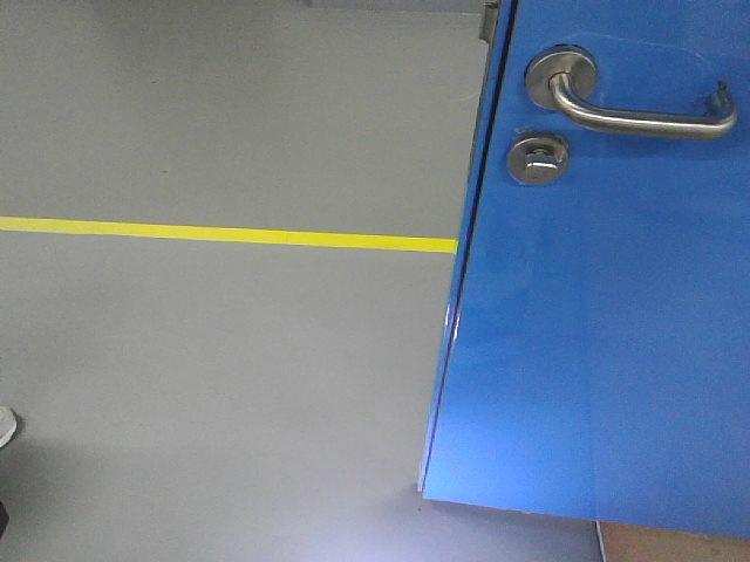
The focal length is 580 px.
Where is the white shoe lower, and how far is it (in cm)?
(8, 422), 131.1 cm
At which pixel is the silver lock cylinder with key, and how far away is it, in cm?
(546, 155), 50.5 cm
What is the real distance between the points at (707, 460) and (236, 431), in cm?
96.9
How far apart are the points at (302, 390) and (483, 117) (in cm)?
104.1
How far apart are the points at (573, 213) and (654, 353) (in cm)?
27.3
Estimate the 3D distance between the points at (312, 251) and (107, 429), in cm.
71.9
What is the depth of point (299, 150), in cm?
202.1
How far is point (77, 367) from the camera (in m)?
1.491
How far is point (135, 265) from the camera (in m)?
1.724
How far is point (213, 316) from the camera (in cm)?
158.0
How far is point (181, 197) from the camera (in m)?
1.935
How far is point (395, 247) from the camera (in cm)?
173.6
